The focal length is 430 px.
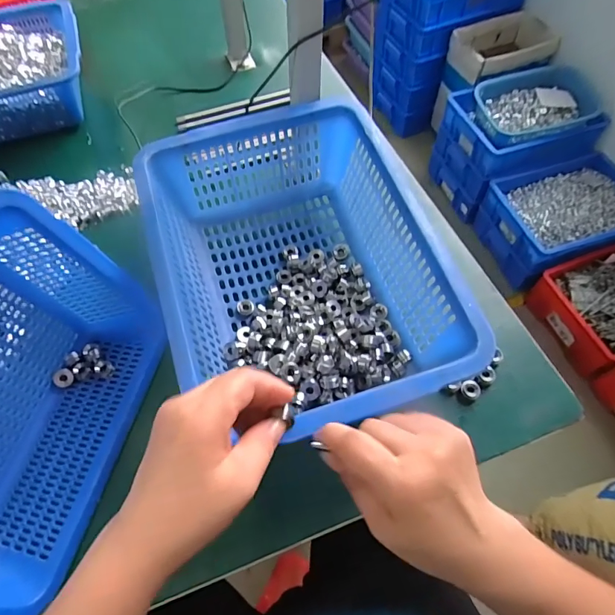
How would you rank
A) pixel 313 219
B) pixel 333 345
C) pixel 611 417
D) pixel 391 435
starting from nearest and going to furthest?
pixel 391 435 → pixel 333 345 → pixel 313 219 → pixel 611 417

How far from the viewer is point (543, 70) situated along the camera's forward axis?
1.521m

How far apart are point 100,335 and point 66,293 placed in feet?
0.226

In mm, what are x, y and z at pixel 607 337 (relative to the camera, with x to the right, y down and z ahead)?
(843, 86, 1234)

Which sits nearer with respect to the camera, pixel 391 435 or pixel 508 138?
pixel 391 435

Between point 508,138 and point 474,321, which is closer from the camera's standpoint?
point 474,321

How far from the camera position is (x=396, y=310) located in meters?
0.493

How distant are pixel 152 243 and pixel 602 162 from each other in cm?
175.3

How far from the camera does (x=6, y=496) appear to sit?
0.416 m

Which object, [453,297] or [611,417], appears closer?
[453,297]

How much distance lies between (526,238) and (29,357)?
1351 millimetres

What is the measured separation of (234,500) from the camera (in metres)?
0.238

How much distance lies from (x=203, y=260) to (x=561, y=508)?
3.271 feet

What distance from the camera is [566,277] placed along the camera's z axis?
4.531ft

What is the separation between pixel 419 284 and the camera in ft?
1.465

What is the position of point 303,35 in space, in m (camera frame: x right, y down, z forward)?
(-0.005, -0.287, 0.457)

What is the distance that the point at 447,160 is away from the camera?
5.358 ft

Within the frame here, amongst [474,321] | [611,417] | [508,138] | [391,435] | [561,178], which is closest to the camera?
[391,435]

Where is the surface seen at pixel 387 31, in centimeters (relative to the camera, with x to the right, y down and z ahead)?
(31.0, -107.6, 170.2)

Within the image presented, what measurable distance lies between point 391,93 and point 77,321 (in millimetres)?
1749

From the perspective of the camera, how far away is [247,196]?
56.0cm

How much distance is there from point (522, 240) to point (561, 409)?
1.056 metres

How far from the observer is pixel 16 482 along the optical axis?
424 mm
